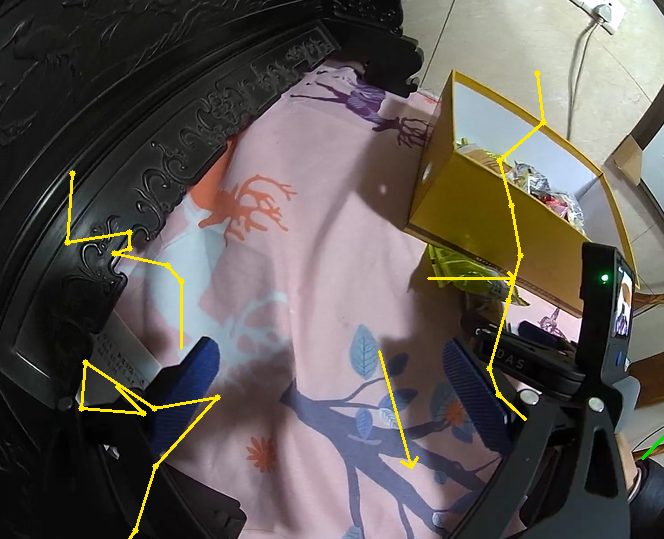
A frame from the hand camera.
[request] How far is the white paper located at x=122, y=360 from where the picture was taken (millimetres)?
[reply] About 183 millimeters.
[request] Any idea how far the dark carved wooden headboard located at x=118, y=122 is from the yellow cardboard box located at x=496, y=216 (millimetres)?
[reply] About 328 millimeters.
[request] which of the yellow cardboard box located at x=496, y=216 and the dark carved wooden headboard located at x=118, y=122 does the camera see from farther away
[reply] The yellow cardboard box.
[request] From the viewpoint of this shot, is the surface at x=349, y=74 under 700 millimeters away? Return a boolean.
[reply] True
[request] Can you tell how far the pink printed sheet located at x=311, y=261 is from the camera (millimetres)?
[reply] About 261 millimeters.
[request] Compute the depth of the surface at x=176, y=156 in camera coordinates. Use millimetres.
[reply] About 195 millimeters.
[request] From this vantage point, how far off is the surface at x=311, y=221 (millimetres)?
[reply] About 282 millimeters.
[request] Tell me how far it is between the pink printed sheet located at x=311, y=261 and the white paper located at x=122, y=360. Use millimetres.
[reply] About 203 millimeters.
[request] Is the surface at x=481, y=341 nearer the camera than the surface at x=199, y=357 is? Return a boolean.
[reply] False
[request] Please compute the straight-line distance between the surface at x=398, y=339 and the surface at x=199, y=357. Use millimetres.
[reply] About 190 millimeters.
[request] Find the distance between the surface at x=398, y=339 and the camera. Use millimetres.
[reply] About 243 millimeters.
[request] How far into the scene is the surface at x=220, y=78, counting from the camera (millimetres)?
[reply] About 217 millimeters.
